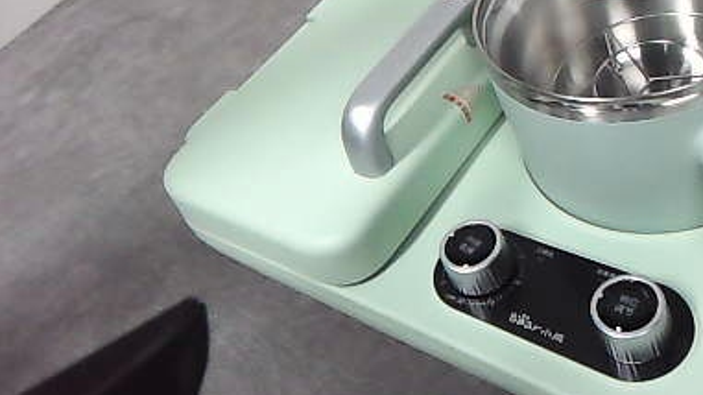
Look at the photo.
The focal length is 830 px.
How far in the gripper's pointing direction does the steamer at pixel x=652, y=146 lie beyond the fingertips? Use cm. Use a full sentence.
The along-axis distance from the fingertips to the steamer at pixel x=652, y=146 works out to 22.6 centimetres.
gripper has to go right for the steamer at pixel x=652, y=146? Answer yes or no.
Yes.
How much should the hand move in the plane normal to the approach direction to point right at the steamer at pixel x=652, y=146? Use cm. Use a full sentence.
Aligning the claw with the steamer at pixel x=652, y=146 in the gripper's frame takes 7.7 centimetres to the right and 6.7 centimetres down.
